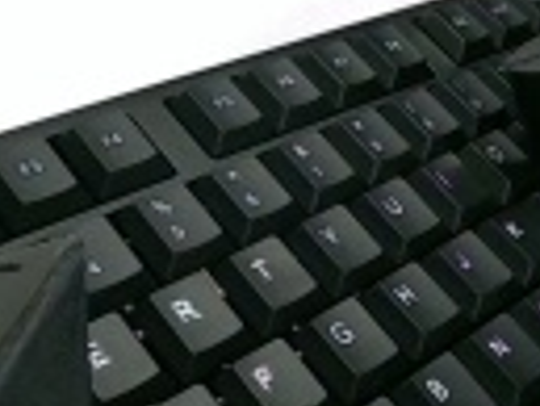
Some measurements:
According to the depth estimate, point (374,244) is 7.4 in from the camera.
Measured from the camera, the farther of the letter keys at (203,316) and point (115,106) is point (115,106).
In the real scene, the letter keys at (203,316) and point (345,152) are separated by 2.3 in, point to point.
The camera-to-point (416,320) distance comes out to 7.0 in.
